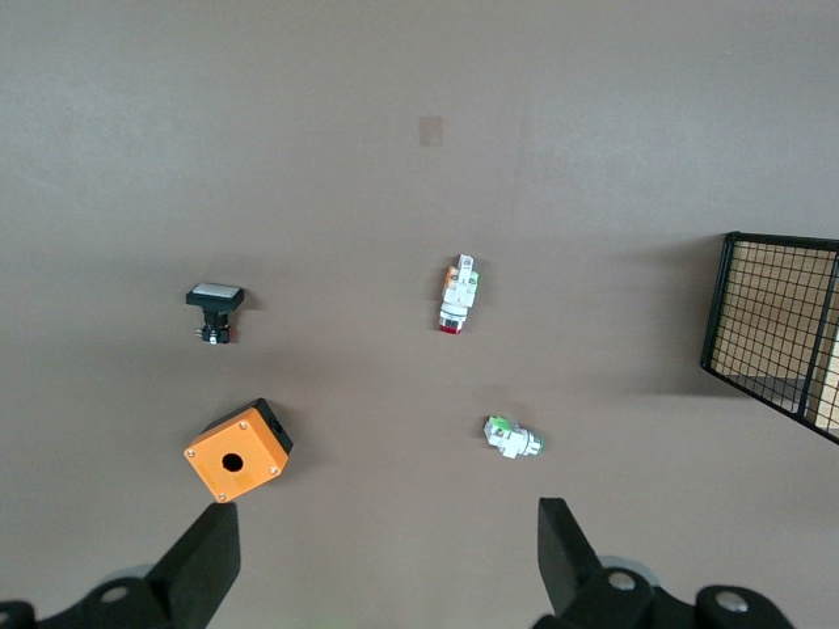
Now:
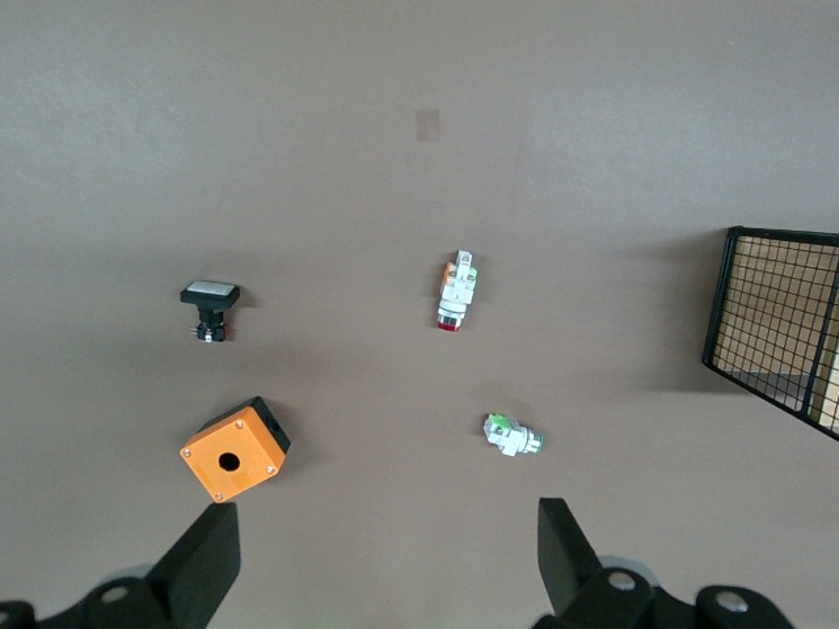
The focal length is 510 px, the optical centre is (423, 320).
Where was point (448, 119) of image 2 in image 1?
[451, 126]
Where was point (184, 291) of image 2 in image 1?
[189, 293]
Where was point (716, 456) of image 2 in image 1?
[714, 459]
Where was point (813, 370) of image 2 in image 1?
[809, 372]
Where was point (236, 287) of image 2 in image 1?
[241, 290]
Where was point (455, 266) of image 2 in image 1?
[457, 270]
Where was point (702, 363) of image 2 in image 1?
[700, 367]
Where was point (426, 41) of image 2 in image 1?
[429, 49]
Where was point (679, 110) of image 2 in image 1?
[677, 118]
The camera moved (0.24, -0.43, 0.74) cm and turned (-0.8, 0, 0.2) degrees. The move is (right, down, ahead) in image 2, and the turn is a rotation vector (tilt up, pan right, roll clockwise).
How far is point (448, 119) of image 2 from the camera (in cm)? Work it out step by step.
In image 1: (451, 126)
Lens distortion: small
Corrected for the turn = (451, 126) rotated by (0.8, 0, -0.2) degrees = (450, 118)
Parallax in x = 450 − 448 = 2 px, too small to triangulate
Estimated depth ≈ 50.6 cm
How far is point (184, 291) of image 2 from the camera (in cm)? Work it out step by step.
In image 1: (189, 293)
Lens distortion: small
Corrected for the turn = (189, 293) rotated by (0.8, 0, -0.2) degrees = (189, 287)
Parallax in x = 189 − 184 = 5 px, too small to triangulate
Estimated depth ≈ 50.8 cm
